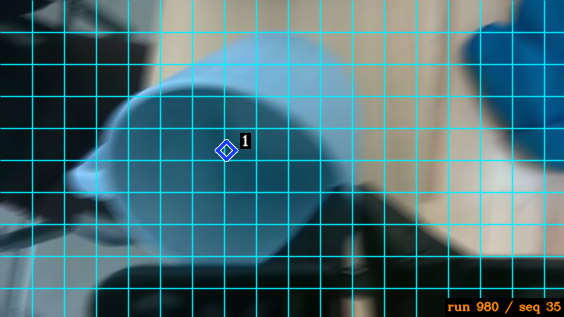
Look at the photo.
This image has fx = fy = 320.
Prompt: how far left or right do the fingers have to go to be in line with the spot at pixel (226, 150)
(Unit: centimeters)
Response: left by 5.6

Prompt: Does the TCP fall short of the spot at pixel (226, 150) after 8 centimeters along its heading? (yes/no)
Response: No.

